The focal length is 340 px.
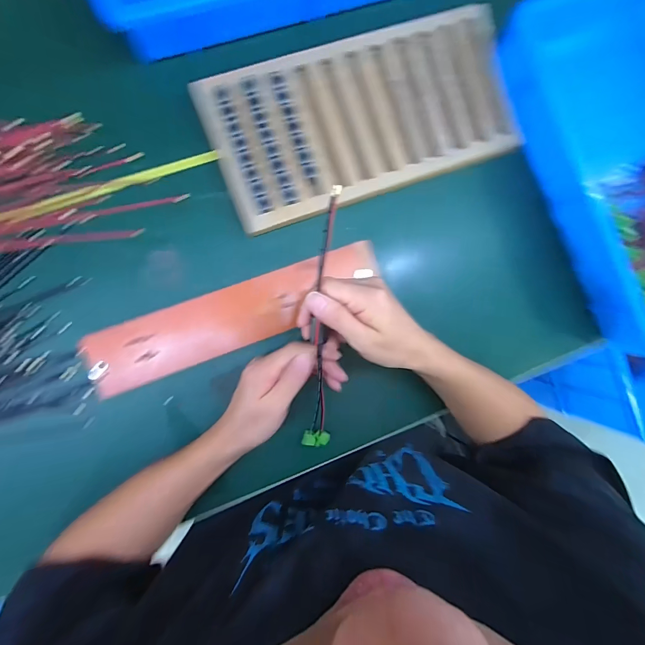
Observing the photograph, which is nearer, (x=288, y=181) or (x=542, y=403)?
(x=288, y=181)

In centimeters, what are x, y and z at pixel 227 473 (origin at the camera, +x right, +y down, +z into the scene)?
(-11.4, 18.0, 40.6)

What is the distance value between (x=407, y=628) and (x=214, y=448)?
0.28 metres

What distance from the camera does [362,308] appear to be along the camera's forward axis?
30.6 centimetres

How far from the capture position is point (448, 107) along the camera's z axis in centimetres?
42.1

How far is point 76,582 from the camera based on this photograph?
0.28 meters

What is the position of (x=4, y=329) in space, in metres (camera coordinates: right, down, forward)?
(-0.345, 0.007, 0.370)

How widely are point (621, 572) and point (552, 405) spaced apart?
0.98m

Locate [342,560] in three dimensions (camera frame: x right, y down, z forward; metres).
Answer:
(0.015, 0.177, 0.253)

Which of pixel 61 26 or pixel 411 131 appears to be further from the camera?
pixel 61 26

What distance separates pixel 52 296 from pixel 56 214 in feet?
0.31

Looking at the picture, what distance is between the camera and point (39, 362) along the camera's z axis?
0.38 metres

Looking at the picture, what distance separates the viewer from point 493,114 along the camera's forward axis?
428 millimetres

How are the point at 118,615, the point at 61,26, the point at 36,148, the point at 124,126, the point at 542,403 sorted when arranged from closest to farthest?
1. the point at 118,615
2. the point at 36,148
3. the point at 61,26
4. the point at 124,126
5. the point at 542,403

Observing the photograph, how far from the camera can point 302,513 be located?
1.100 ft

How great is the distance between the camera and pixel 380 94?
1.334ft

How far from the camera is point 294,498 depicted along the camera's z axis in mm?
373

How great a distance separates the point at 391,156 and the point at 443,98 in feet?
0.33

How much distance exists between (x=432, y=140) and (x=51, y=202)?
17.60 inches

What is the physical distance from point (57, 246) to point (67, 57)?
50.1 centimetres

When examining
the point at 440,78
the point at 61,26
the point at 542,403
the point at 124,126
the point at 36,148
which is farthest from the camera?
the point at 542,403

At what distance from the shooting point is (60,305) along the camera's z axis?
0.38m
